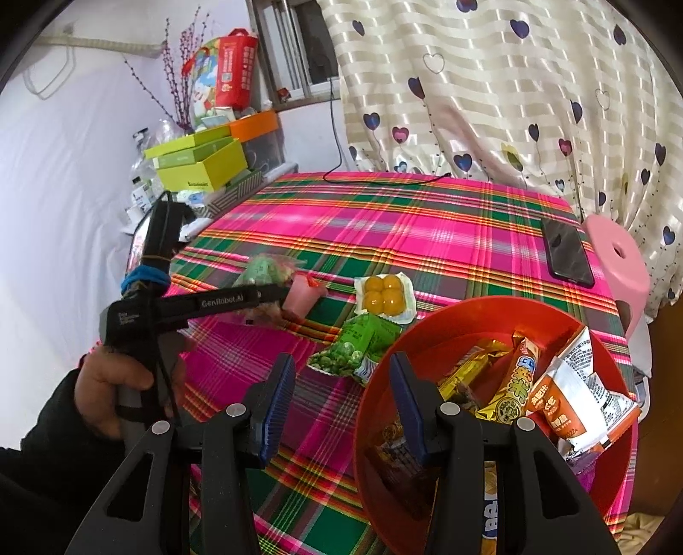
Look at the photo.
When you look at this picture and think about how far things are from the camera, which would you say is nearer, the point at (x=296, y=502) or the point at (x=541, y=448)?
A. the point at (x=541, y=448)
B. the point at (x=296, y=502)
A. the point at (x=541, y=448)
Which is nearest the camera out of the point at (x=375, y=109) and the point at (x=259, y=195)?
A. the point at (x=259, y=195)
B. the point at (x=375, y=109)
B. the point at (x=375, y=109)
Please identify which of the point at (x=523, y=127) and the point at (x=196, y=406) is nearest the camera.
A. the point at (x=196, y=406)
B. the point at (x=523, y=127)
A. the point at (x=196, y=406)
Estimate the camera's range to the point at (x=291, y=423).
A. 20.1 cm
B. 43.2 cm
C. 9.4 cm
A. 20.1 cm
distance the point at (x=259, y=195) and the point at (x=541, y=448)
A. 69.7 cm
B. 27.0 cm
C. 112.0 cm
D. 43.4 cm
A. 69.7 cm
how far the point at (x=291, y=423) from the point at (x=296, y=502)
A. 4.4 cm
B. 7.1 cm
B. 7.1 cm
